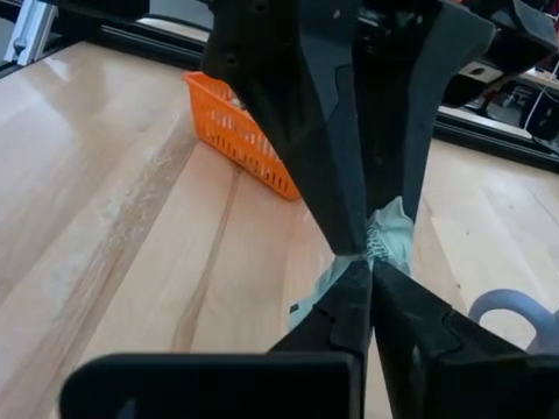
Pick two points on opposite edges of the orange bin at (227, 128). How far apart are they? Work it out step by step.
Actual size ≈ 12.0 cm
Opposite edges: (186, 73), (267, 185)
Apparent size = sqrt((267 - 186)^2 + (185 - 73)^2) = 138 px
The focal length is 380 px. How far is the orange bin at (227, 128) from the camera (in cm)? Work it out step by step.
Depth = focal length * actual size / apparent size = 380 * 12.0 / 138 = 33.0 cm
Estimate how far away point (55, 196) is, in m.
0.249
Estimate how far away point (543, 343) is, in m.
0.164
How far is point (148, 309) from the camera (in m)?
0.205
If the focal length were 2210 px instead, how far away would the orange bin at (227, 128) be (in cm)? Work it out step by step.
Depth = focal length * actual size / apparent size = 2210 * 12.0 / 138 = 192.2 cm
